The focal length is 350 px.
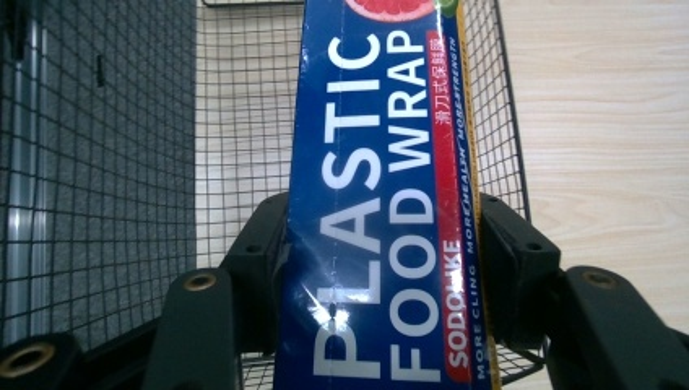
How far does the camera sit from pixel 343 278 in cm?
8.0

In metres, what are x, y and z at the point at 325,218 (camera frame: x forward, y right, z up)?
(0.085, -0.005, -0.006)

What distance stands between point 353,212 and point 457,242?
2.5 centimetres

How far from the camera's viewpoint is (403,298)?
7.7cm

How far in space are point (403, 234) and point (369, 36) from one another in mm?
61

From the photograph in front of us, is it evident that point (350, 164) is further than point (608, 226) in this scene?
No

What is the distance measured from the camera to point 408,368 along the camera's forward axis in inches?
2.86

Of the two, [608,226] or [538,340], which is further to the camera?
[608,226]

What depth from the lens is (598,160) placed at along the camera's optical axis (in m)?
0.375

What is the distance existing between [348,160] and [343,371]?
0.049 m

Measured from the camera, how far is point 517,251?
0.072 m

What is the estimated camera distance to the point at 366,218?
0.277ft

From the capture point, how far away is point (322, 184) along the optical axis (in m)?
0.088

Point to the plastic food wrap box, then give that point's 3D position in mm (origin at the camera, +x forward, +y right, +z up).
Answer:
(382, 213), at (84, 9, -4)

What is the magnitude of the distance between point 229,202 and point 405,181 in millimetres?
295

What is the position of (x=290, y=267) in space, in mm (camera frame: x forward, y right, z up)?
(83, -13, -17)

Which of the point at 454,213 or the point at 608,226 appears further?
the point at 608,226

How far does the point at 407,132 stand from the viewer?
9.0 centimetres
